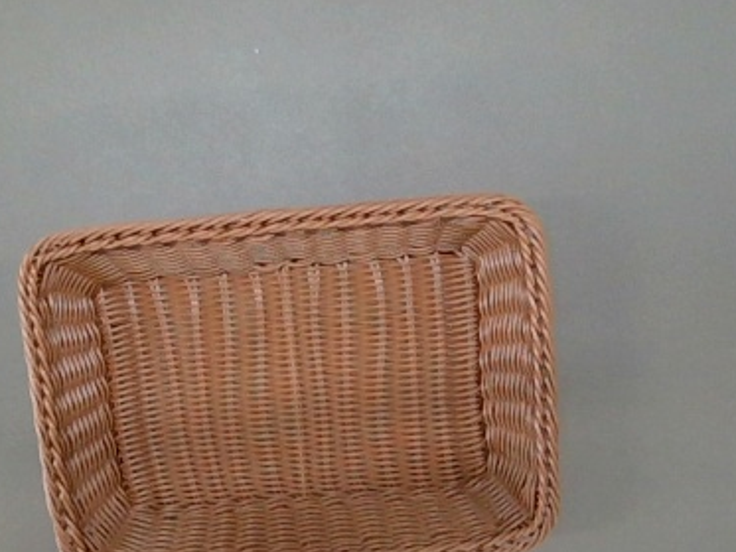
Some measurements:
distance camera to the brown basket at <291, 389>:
548 mm
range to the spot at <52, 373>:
482 mm
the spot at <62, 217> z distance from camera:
532 mm
